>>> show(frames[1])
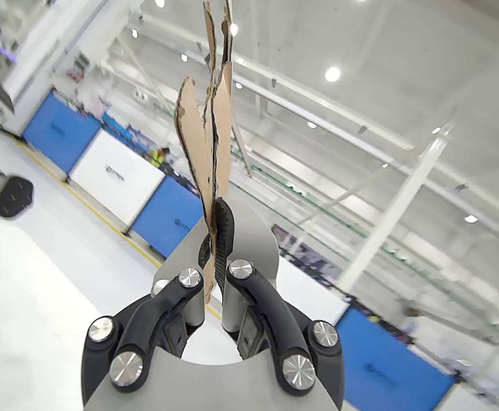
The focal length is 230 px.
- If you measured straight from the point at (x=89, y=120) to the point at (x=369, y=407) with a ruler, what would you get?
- 4.63 m.
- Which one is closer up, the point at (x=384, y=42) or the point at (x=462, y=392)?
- The point at (x=462, y=392).
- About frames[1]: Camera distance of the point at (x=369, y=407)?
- 2.40 m.
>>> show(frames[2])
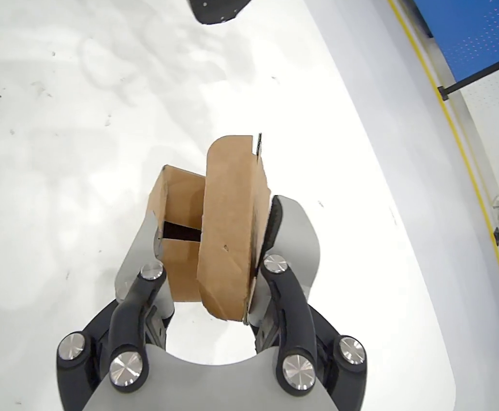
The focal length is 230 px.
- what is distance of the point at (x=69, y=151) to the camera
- 0.19 m.
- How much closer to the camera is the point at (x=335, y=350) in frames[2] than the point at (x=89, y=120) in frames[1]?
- 2.77 m.
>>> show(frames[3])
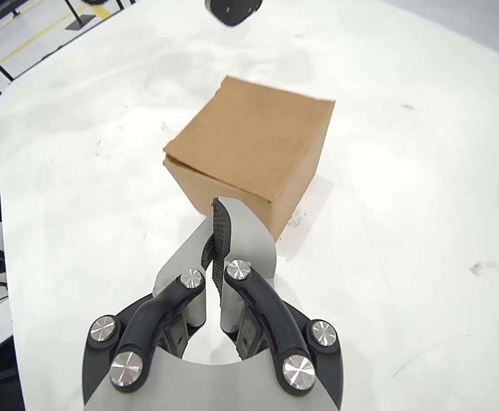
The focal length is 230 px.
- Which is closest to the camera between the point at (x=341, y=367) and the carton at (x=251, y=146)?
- The point at (x=341, y=367).
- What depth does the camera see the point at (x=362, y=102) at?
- 0.26 m.
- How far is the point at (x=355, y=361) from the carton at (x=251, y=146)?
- 0.15 m.
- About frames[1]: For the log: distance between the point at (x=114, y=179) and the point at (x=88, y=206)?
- 0.48 m.
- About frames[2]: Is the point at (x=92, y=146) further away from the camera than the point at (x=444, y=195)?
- Nope.
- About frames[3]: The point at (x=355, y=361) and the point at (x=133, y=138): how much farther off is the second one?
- 0.13 m.
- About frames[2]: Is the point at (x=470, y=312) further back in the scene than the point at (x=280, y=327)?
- Yep.
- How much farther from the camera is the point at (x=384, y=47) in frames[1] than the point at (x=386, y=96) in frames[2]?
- 1.36 m.
